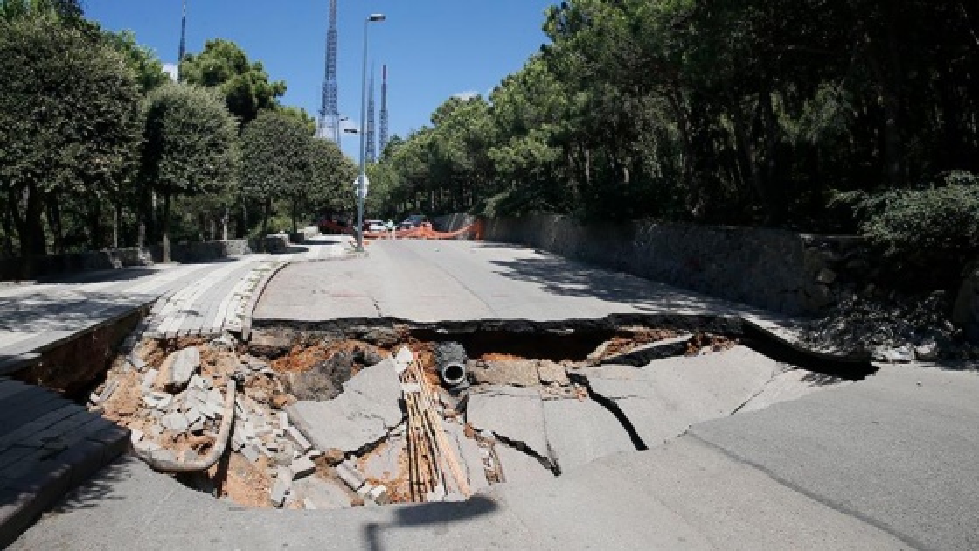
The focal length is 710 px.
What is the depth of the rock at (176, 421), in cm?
701.6
